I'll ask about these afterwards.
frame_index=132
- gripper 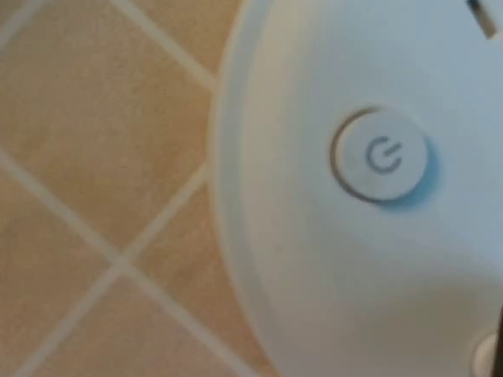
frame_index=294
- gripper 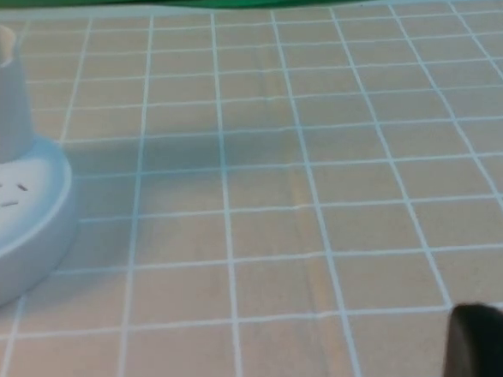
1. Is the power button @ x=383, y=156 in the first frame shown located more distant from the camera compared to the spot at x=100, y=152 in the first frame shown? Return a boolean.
false
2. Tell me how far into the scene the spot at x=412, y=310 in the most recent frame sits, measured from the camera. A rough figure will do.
It's roughly 35 cm from the lens.
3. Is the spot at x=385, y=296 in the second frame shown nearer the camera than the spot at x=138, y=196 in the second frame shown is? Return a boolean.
true
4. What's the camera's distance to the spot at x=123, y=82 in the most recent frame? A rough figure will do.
Looks like 53 cm.
